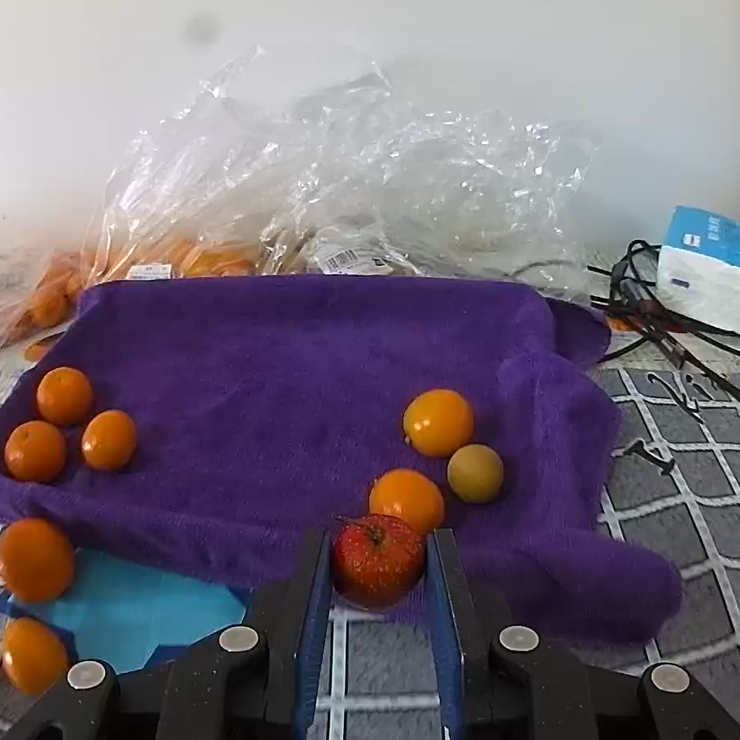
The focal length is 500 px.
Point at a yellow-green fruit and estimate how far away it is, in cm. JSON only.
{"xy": [474, 473], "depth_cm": 22.0}
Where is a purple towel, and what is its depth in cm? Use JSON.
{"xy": [267, 396], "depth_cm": 29.7}
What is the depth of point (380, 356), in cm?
31.9
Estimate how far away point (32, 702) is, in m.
0.160
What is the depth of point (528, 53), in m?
0.348
